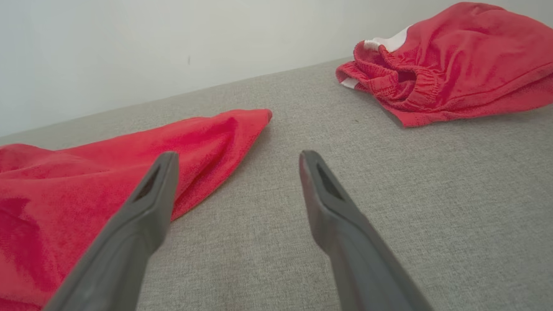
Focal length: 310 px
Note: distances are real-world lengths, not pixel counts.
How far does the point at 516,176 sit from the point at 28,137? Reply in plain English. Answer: Straight-line distance, the point at 28,137 to the point at 516,176: 52.7 cm.
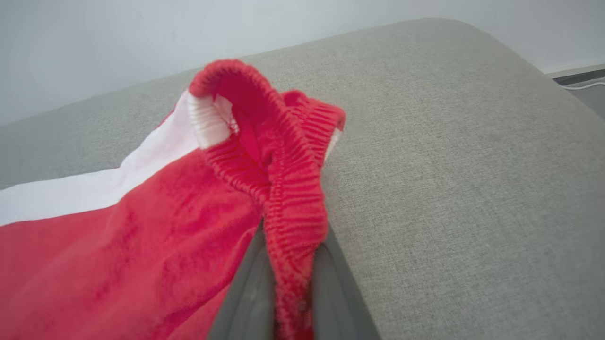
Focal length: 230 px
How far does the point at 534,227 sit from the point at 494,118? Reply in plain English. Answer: Straight-line distance, the point at 494,118 to the point at 534,227: 9.3 cm.
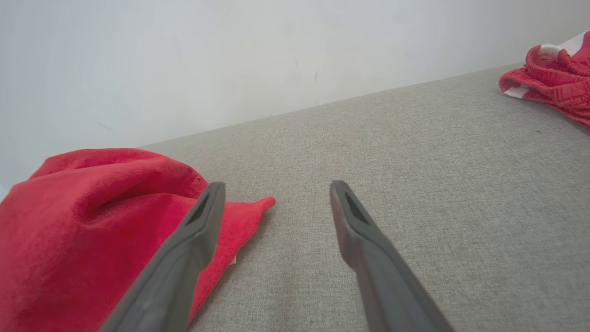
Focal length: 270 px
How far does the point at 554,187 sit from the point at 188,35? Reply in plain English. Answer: Straight-line distance, the point at 188,35 to the point at 554,187: 57.1 cm.
